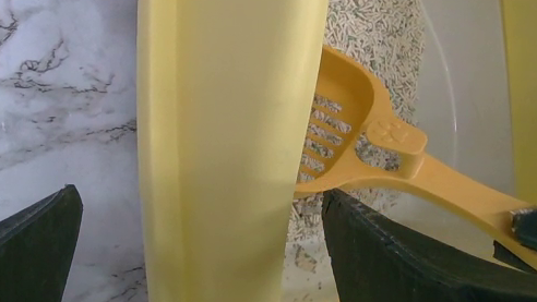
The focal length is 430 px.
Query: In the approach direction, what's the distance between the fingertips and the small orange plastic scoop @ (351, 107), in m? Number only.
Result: 0.091
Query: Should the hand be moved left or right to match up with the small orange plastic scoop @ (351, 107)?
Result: right
